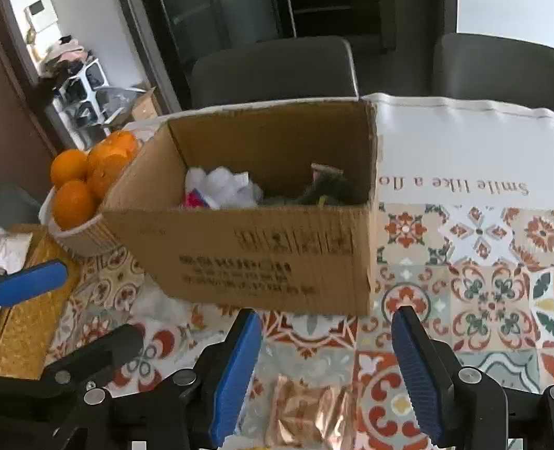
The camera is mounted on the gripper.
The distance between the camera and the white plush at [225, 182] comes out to 33.3 centimeters.
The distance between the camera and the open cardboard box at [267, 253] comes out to 23.7 centimeters.
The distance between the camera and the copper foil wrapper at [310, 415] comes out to 21.8 centimeters.
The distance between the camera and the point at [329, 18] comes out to 268.5 centimeters.
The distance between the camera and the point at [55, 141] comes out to 164.8 centimeters.
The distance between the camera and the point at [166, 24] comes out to 140.4 centimeters.
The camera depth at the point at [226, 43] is 145.6 centimeters.
